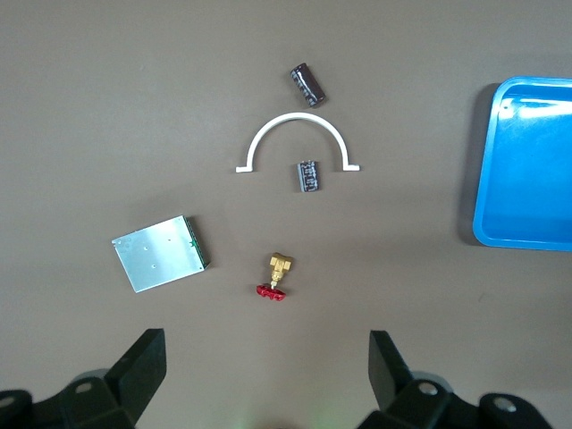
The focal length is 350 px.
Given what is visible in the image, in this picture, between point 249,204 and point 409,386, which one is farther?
point 249,204

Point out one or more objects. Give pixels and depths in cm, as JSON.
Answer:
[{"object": "blue tray", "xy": [486, 234], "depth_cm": 56.5}]

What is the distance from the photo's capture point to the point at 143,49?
1.809 ft

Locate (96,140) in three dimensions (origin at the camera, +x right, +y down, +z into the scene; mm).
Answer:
(-325, -131, 580)

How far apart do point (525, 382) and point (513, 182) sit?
377mm

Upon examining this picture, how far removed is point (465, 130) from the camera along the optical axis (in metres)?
0.561

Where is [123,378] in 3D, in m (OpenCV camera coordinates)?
(-0.055, 0.054, 0.115)

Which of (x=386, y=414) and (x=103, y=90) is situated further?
(x=103, y=90)

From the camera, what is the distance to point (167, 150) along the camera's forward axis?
1.902 feet

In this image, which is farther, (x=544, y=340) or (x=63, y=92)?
(x=544, y=340)

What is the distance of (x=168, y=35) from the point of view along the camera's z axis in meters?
0.547

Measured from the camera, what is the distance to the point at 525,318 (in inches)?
24.27

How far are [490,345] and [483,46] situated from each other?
51.3 cm

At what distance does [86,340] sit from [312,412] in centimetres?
45.2

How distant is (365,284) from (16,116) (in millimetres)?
659

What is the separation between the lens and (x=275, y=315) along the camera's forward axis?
62.9 centimetres

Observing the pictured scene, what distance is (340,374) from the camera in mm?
647

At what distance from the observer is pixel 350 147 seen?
57.1cm
